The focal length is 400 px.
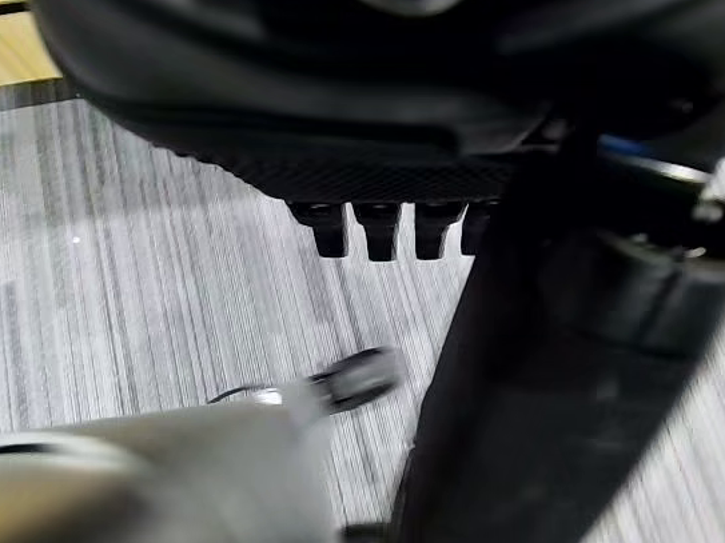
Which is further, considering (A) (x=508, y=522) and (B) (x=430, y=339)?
(B) (x=430, y=339)

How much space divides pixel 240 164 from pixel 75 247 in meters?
0.681

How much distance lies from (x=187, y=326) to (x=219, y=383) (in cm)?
9.5

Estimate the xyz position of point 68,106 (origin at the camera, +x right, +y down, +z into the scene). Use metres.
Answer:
(-0.449, -0.252, 0.699)

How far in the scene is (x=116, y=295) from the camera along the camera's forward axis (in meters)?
0.616

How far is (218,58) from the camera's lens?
53 mm

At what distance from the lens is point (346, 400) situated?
1.876 ft

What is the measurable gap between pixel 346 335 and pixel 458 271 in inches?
8.11

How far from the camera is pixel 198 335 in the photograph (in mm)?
602

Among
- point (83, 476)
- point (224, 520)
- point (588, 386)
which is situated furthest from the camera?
point (224, 520)

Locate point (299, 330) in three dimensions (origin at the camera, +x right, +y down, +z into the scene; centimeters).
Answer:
(-9.1, 8.8, 60.8)

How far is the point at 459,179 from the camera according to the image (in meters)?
0.072

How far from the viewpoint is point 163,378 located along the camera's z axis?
58.4 centimetres

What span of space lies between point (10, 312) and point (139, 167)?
0.269 meters

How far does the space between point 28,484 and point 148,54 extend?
0.305 feet

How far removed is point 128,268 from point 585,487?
0.680m

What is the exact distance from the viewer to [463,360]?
60 mm

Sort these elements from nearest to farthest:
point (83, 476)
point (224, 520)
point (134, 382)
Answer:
point (83, 476), point (224, 520), point (134, 382)

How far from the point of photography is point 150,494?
0.103m

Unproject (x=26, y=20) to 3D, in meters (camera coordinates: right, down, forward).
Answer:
(-0.395, -0.295, 0.540)

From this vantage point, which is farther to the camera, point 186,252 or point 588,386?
point 186,252

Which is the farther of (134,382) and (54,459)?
(134,382)

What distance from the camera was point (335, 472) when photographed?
0.550 meters
